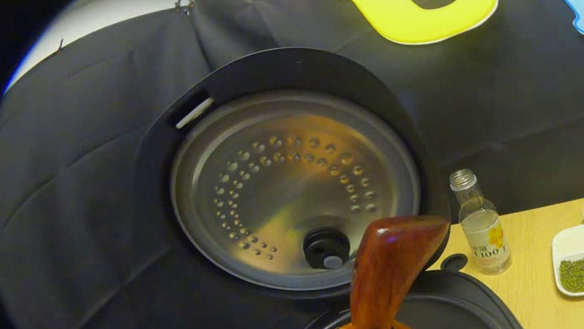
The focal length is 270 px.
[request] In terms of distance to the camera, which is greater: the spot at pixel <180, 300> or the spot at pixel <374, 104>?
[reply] The spot at pixel <180, 300>
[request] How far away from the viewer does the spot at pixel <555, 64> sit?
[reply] Approx. 0.276 meters
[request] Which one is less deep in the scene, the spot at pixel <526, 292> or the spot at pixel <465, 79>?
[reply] The spot at pixel <526, 292>
